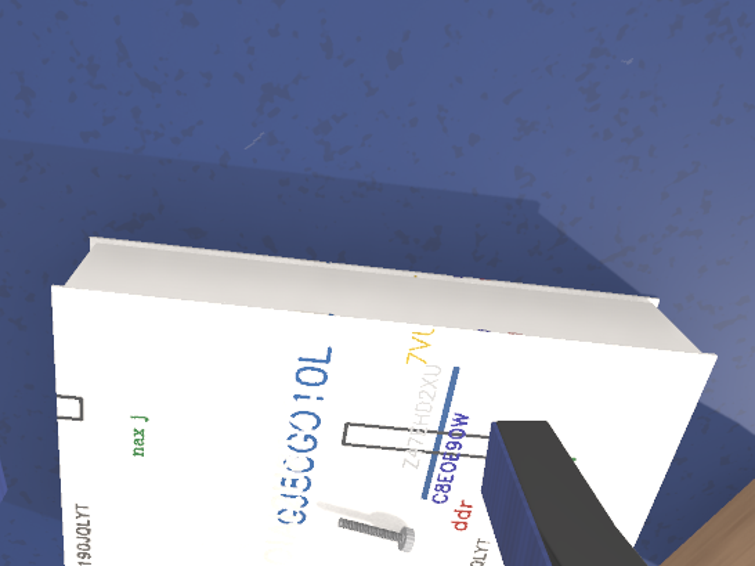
> Estimate the distance from the fingertips to the bolt. Report lengths in centimetres. Return JSON.
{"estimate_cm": 12.0}
> Can you tell me how I should move the hand, sideways, vertically and forward or back, to get to the spot at pixel column 217, row 51? Report lengths in centimetres. Return JSON. Positive means right and up and forward.
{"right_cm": -1.5, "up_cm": 4.7, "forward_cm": 10.8}
> which way to nudge the arm for the book, left or right
Return JSON.
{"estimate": "right"}
> In 3D, how far are the fingertips from the spot at pixel column 693, row 145? Report lengths in centimetres. Return JSON.
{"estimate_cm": 16.5}
> how to center the jaws on the spot at pixel column 562, row 15? left or right, up or down, how much
Report lengths in centimetres. Return JSON. Positive means right and up.
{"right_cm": 7.9, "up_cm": 5.6}
> how far ahead of the gripper tips is the book along its axis
Report lengths in centimetres. Return JSON.
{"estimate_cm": 7.3}
